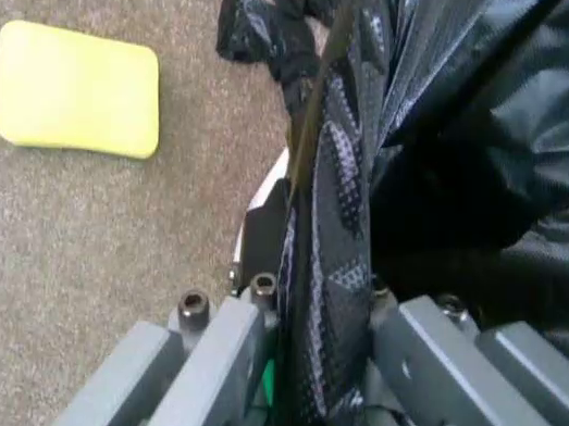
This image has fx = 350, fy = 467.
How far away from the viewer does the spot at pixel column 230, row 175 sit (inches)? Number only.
12.8
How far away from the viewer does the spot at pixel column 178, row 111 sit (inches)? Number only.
12.3
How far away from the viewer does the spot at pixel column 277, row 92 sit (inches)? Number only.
14.2
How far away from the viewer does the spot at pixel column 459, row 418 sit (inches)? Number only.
2.7
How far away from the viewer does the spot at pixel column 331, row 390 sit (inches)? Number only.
3.5
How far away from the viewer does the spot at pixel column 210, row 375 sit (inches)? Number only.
2.7
